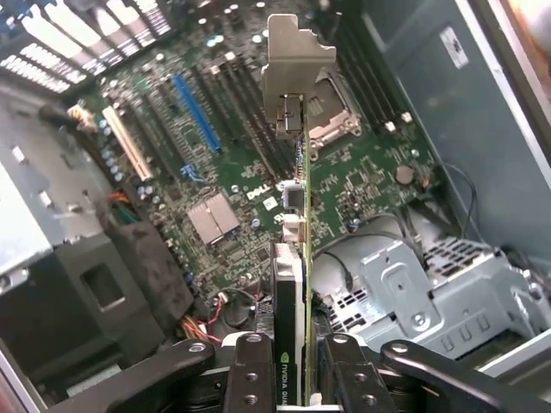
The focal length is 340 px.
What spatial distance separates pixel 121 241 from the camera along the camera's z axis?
0.276m

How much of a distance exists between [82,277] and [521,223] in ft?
1.188

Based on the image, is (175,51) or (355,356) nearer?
(355,356)

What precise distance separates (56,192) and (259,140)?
199 mm

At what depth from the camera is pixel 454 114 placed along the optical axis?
308 mm

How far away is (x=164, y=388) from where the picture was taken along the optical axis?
3.36 inches

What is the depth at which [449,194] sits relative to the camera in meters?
0.387

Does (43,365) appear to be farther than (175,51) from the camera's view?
No

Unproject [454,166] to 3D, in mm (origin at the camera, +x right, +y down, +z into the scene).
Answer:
(188, -46, 353)

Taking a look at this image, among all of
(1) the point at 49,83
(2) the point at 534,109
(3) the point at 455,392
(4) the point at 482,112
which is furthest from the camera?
(1) the point at 49,83

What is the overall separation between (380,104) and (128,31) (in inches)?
10.57

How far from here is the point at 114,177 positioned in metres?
0.370

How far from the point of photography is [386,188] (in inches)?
14.97

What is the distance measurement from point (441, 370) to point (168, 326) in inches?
9.37

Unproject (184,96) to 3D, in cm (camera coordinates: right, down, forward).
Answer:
(-9.7, -12.3, 36.4)

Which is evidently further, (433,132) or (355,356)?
(433,132)

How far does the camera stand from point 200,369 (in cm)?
9.3

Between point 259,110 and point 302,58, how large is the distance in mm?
250

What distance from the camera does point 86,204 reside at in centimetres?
30.7

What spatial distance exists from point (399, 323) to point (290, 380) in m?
0.213

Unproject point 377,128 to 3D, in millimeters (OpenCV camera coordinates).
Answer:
(113, -90, 372)

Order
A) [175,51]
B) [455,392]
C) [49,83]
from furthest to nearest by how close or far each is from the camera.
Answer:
[175,51]
[49,83]
[455,392]

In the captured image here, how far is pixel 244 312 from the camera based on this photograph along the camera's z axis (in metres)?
0.385
